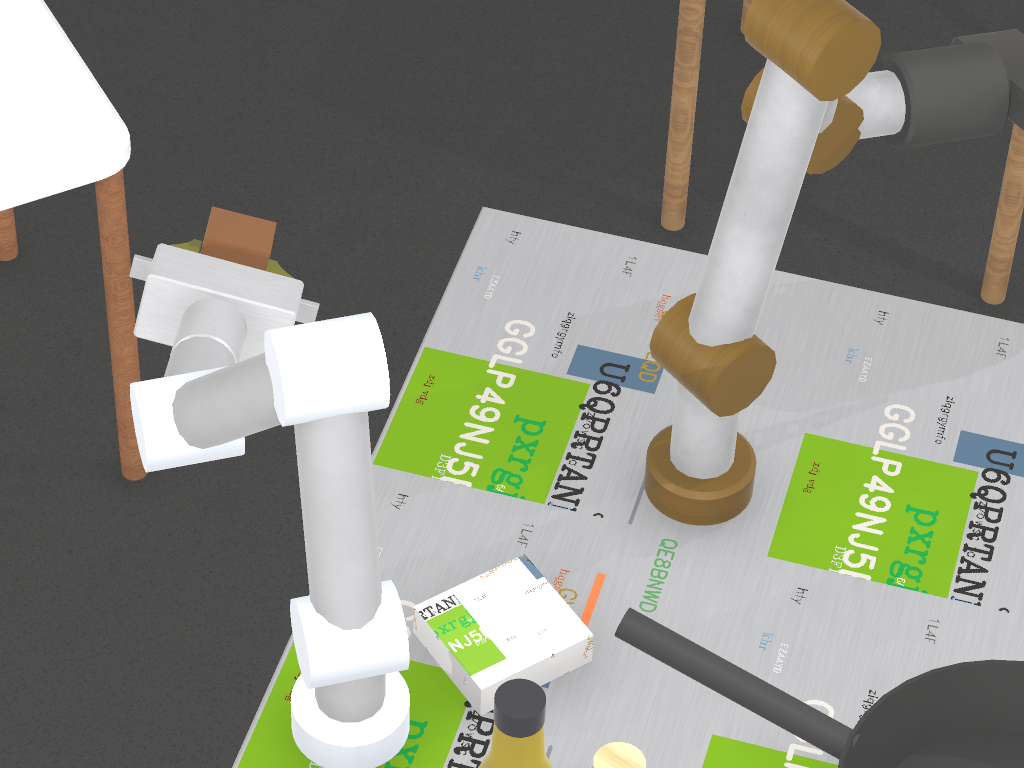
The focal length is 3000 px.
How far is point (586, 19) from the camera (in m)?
3.77
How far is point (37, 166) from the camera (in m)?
2.85
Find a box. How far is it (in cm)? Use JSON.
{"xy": [502, 631], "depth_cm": 202.5}
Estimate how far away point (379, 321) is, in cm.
337.8
